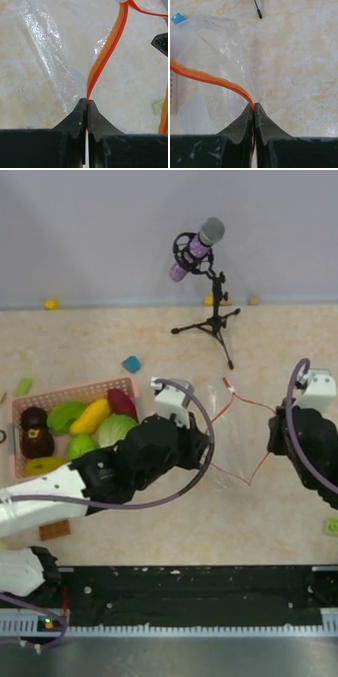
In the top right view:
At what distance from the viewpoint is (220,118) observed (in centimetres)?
35.9

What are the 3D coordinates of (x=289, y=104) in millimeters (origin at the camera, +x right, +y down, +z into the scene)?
(79, 45, 332)

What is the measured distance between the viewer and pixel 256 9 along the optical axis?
1.393ft

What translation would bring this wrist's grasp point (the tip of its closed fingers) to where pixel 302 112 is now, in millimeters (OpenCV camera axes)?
(104, 40, 172)

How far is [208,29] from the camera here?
0.437 metres

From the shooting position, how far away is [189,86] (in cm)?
40.5

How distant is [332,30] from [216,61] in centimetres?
29.9

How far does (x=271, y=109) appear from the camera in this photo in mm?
338

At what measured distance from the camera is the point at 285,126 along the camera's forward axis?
0.321 m

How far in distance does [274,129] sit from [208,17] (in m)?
0.455

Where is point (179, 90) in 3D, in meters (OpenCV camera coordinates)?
(-0.198, 0.017, 0.408)

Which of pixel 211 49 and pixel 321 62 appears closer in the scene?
pixel 321 62

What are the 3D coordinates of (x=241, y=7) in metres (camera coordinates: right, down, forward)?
(-0.036, -0.220, 0.438)

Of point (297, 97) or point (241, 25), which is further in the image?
point (241, 25)

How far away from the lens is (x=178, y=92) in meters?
0.407

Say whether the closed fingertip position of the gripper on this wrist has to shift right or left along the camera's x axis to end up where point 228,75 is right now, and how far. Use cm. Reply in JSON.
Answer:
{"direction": "left", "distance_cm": 6.5}

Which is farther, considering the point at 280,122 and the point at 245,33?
the point at 245,33

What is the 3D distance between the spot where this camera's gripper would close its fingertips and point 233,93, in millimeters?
226

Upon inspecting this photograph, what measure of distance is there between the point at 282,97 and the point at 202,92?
202mm

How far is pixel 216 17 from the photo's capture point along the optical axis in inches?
17.67

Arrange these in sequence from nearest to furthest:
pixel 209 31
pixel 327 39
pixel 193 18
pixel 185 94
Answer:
pixel 327 39 < pixel 185 94 < pixel 209 31 < pixel 193 18

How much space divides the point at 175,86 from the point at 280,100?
0.279 m

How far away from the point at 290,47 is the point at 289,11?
10.9cm

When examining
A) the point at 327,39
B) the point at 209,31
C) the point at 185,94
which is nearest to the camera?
the point at 327,39

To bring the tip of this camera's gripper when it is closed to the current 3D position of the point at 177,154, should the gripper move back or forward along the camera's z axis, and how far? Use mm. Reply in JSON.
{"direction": "back", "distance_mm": 118}

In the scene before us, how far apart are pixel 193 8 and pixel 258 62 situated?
0.296 metres

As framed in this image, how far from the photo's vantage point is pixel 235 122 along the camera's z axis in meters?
0.096
